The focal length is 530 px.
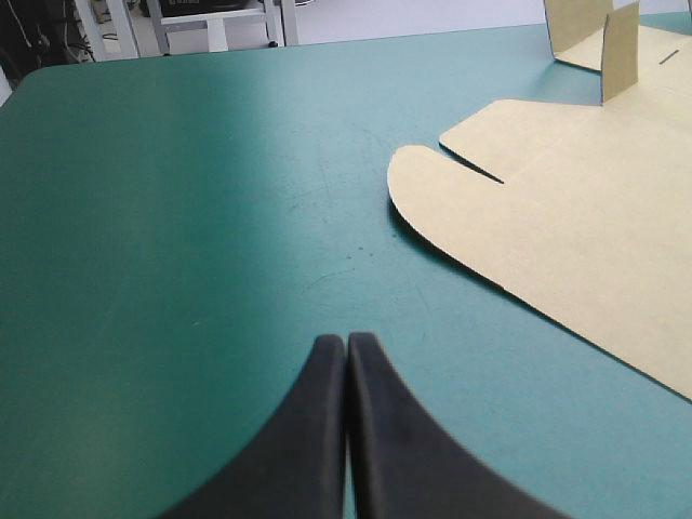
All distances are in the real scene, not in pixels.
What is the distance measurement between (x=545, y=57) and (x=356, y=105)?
257 millimetres

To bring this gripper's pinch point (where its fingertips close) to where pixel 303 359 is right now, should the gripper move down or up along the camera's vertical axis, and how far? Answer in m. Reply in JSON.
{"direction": "down", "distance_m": 0.044}

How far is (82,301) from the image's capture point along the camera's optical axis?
1.187ft

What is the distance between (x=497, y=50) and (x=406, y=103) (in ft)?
0.626

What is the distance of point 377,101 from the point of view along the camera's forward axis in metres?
0.581

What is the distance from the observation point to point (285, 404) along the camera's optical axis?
0.285 ft

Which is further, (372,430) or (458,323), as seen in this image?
(458,323)

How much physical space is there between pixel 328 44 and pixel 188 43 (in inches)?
77.28

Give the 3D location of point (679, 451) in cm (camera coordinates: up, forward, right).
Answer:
(-11.0, 27.0, 16.9)

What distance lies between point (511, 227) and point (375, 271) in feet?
0.376

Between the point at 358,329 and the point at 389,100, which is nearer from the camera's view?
the point at 358,329

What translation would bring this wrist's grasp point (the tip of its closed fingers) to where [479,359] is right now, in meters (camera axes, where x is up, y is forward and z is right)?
(-0.043, 0.195, 0.079)

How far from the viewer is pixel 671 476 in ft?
0.856

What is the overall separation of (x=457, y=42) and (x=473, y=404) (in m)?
0.542

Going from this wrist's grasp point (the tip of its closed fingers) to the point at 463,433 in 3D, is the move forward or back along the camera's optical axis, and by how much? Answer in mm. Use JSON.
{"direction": "forward", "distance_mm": 160}

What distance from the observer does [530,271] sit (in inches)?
14.57

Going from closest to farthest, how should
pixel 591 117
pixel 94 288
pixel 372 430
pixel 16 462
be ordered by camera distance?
pixel 372 430
pixel 16 462
pixel 94 288
pixel 591 117

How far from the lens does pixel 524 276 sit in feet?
1.202

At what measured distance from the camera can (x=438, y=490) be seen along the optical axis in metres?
0.063

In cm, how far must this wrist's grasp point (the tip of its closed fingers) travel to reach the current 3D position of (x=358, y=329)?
21.7

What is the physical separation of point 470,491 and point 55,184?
492 millimetres

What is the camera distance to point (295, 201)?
0.442 meters

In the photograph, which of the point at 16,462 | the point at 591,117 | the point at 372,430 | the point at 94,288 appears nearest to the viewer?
the point at 372,430

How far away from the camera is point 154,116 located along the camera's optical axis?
0.568 metres

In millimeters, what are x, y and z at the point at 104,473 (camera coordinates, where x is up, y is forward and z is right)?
(-120, 270, -118)

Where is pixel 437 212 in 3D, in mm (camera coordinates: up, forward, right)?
(16, 423, 76)

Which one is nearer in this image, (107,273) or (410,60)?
(107,273)
